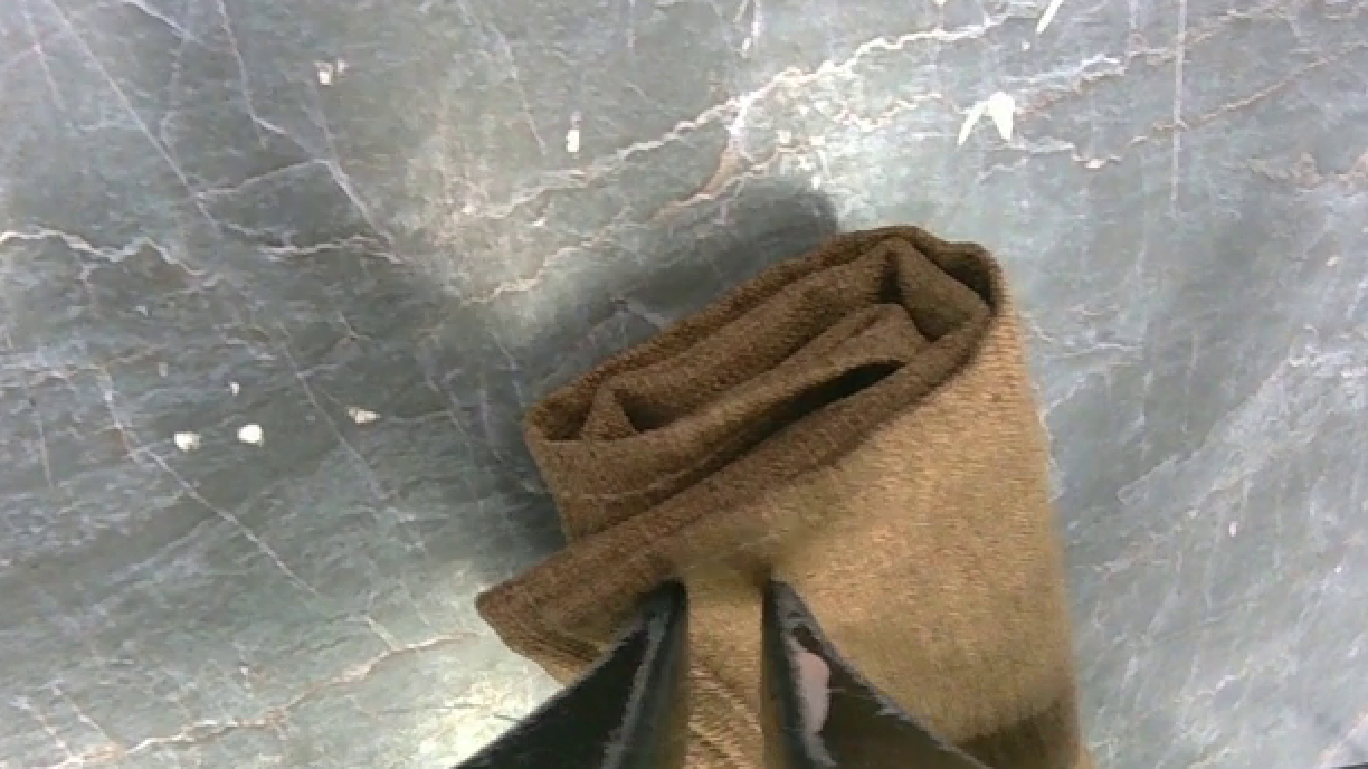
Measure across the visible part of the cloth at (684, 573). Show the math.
Actual size: about 9.3 cm
Edges: (485, 617), (1049, 493)
Size in the image = sqrt((1049 - 485)^2 + (617 - 493)^2) = 577 px
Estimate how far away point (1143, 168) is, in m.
0.183
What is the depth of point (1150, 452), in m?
0.227
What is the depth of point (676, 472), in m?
0.137
